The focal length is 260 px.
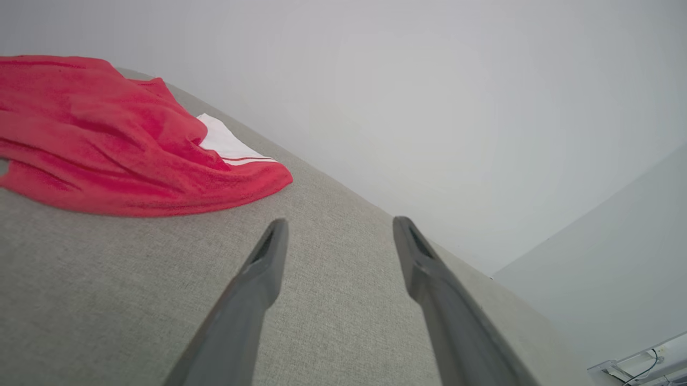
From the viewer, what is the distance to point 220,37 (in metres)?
0.491

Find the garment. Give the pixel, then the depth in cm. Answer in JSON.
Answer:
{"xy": [113, 155], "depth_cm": 19.1}

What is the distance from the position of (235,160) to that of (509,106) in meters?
0.538

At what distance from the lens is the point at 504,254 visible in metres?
0.762

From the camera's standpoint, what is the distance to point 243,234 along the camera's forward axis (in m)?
0.256

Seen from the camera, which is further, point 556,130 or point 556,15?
point 556,130

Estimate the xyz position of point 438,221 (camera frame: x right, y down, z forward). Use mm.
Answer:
(256, 101, 696)

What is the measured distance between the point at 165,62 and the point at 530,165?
0.828 metres

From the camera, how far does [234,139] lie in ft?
1.183

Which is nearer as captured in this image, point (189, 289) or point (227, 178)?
point (189, 289)

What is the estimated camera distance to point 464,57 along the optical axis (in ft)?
1.589

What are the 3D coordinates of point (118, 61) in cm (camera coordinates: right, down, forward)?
(-46.4, -25.3, 52.7)

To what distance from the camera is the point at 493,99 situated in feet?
1.718

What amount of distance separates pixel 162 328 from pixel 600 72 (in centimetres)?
77.0

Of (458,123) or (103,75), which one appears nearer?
(103,75)

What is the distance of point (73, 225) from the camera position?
183mm

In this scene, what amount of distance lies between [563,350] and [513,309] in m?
0.113

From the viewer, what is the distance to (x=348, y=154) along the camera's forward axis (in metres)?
0.601
